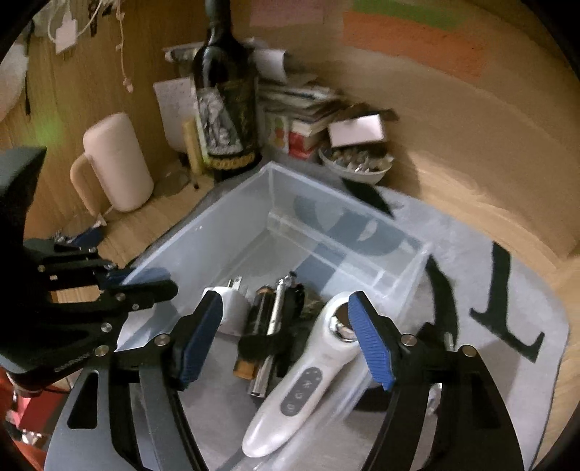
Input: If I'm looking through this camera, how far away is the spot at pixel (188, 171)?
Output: 366 millimetres
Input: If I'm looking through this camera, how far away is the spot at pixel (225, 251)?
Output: 211 millimetres
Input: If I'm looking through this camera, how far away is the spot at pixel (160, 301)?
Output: 143 millimetres
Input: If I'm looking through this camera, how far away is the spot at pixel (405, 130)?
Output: 274 millimetres
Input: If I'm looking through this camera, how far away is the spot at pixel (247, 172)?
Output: 278 millimetres
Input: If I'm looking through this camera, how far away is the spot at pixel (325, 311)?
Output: 155 millimetres
